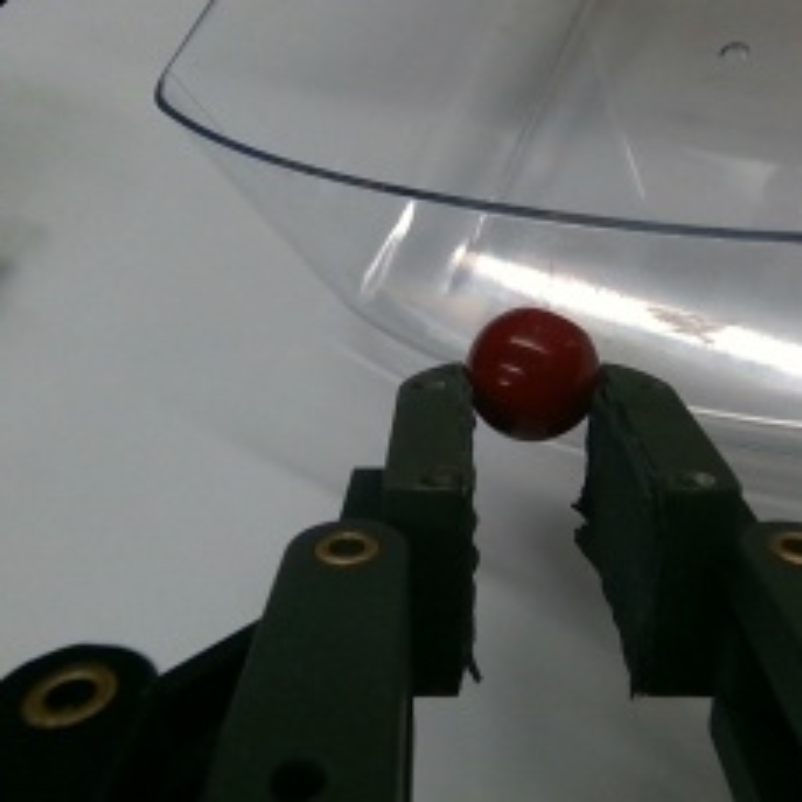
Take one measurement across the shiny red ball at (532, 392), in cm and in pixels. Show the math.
Actual size ≈ 1.5 cm
Opposite edges: (532, 309), (532, 439)
Size in pixels = 439 − 309 = 130 px
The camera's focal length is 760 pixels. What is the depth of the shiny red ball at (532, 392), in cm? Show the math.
Depth = focal length × actual size ÷ size in pixels = 760 × 1.5 ÷ 130 = 8.8 cm
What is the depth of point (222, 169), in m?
0.204
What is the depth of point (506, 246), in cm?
16.1
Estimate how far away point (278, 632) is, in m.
0.058
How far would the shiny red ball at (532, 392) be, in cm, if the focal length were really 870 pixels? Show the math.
Depth = focal length × actual size ÷ size in pixels = 870 × 1.5 ÷ 130 = 10.0 cm
